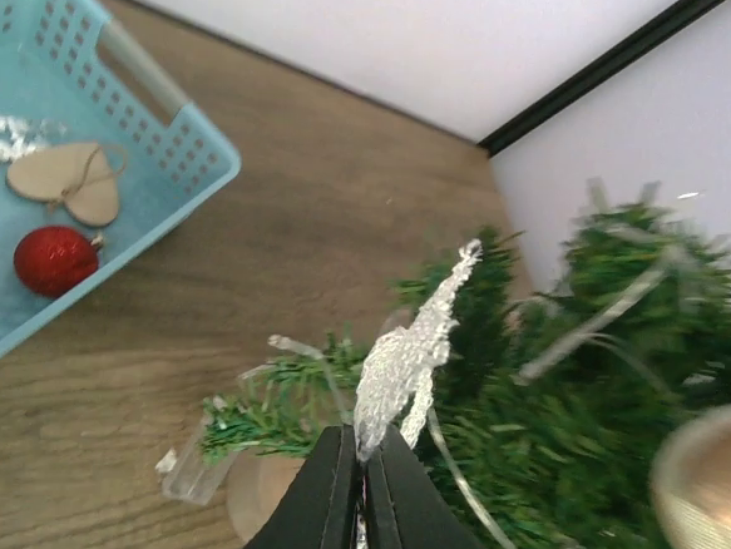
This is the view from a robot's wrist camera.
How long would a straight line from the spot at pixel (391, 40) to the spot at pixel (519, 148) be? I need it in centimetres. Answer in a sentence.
Measured in 3D, the distance from the spot at pixel (391, 40) to the spot at pixel (519, 148) is 36.8 centimetres.
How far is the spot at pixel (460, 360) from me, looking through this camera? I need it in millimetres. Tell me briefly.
The depth of the spot at pixel (460, 360) is 217 millimetres.
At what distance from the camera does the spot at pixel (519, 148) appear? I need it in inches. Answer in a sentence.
The distance between the lens and the spot at pixel (519, 148) is 36.3 inches.
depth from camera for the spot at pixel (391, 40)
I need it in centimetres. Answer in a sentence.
The spot at pixel (391, 40) lies at roughly 66.6 centimetres from the camera.
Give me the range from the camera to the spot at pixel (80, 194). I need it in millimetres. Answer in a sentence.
Seen from the camera, the spot at pixel (80, 194) lies at a depth of 367 millimetres.
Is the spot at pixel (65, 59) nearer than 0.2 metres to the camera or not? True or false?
false
